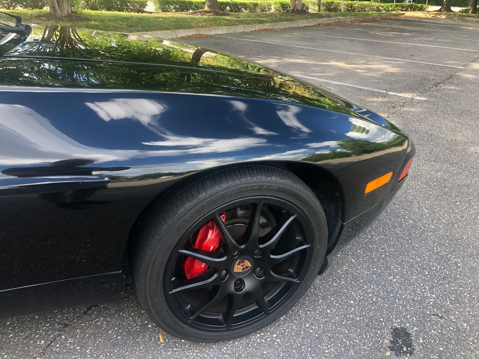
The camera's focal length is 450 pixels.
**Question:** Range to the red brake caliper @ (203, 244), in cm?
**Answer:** around 143.2 cm

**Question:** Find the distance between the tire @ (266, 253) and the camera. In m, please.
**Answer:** around 1.443 m

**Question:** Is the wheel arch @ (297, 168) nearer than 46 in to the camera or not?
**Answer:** no

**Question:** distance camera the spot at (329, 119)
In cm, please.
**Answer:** around 147.4 cm

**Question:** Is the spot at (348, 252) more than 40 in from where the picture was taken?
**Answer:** yes

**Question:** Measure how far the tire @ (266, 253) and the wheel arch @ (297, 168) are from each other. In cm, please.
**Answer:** around 31.2 cm

